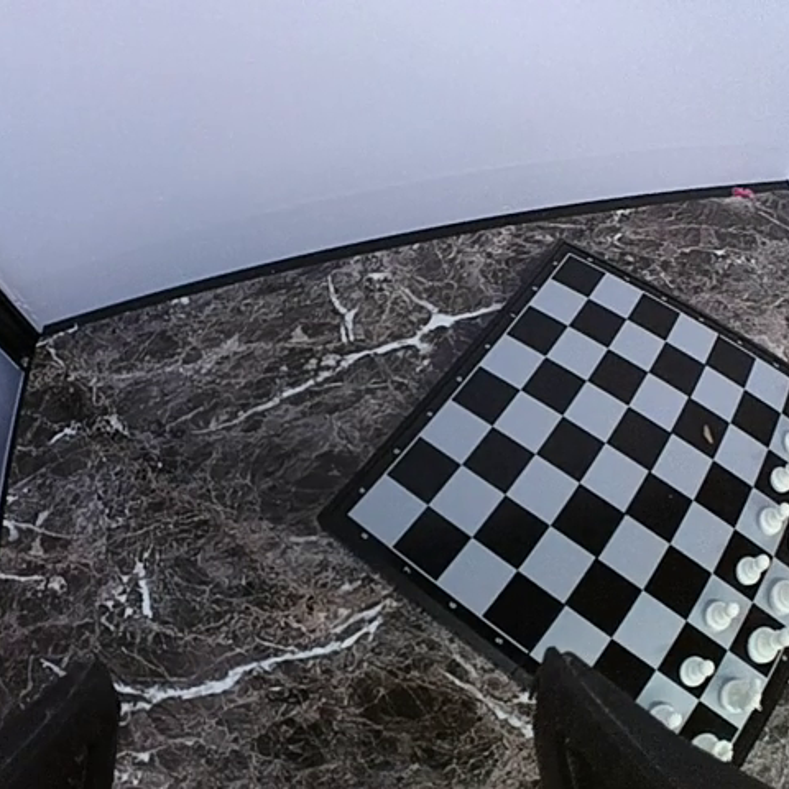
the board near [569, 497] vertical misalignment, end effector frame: 0.08 m down
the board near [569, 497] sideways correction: 0.14 m to the right
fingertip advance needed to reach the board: 0.18 m
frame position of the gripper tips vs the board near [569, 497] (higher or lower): lower
